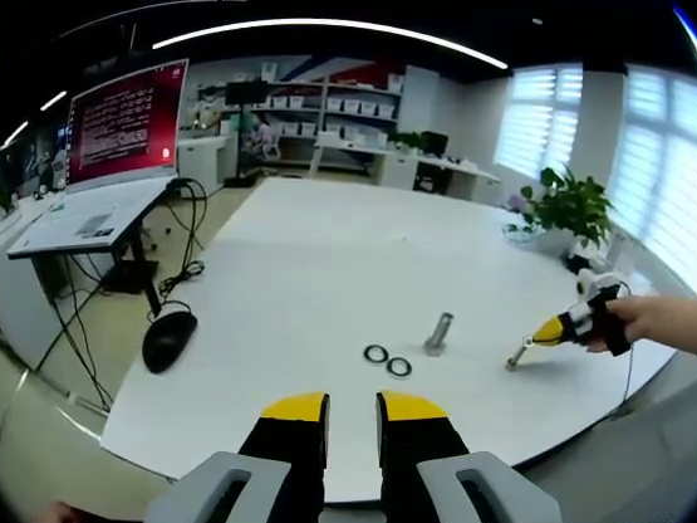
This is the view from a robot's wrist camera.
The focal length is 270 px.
How far away from the viewer does the surface at (x=523, y=99) sit (cm)? Roughly is fine.

272

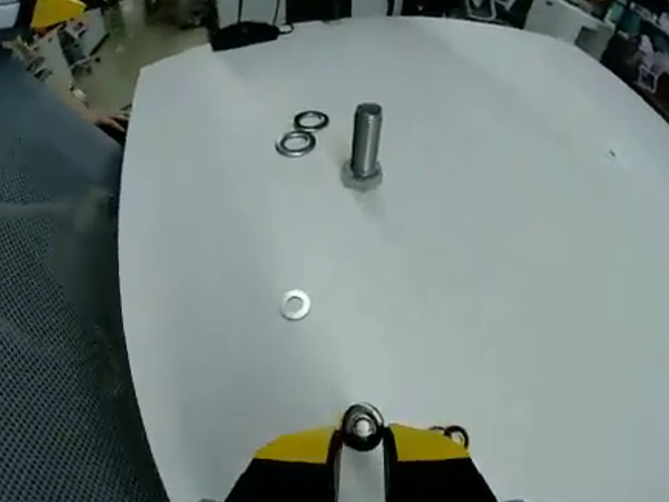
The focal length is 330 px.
How far away from the viewer does the surface at (x=278, y=94) sit (cm)? Roughly is fine.

35

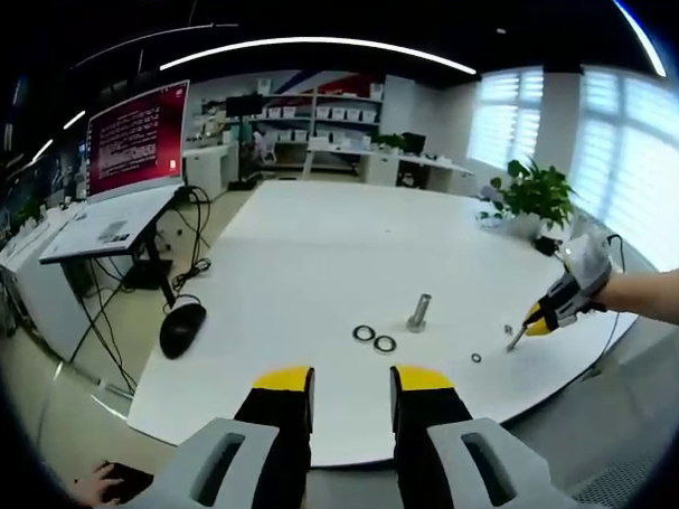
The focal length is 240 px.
How far away from the viewer does the surface at (x=491, y=317) sit (cm)? Roughly is fine.

40

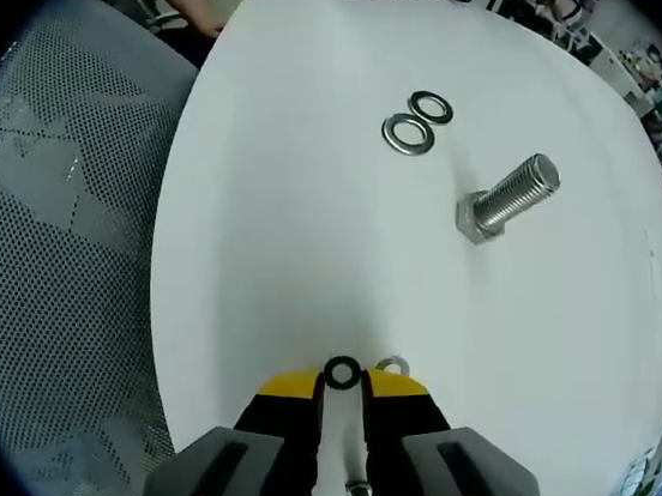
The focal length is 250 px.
How far away from the viewer does the white table at (x=289, y=213) sit (cm)? Roughly is fine.

14

